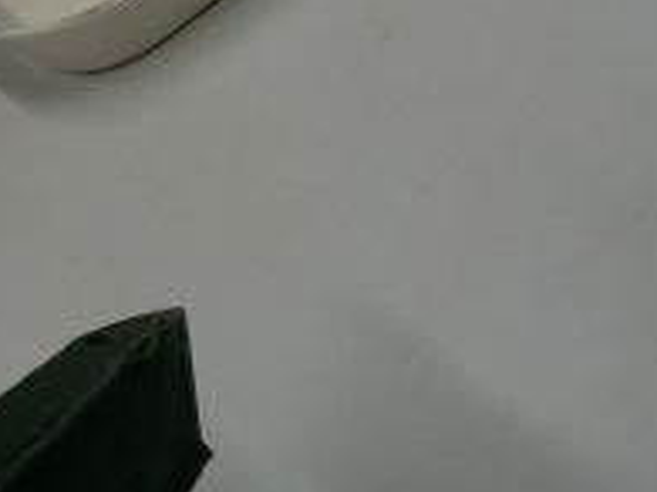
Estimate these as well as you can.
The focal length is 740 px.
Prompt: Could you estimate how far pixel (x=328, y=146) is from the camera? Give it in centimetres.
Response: Somewhere near 16 centimetres.

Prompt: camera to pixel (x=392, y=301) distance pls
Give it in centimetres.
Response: Somewhere near 13 centimetres.

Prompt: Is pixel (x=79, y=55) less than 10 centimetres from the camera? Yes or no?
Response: no

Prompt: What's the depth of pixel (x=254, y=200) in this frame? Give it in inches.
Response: I'd say 6 inches.

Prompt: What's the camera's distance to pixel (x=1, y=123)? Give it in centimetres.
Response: Roughly 20 centimetres from the viewpoint.

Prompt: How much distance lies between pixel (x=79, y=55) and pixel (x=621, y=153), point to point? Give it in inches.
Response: ~5 inches

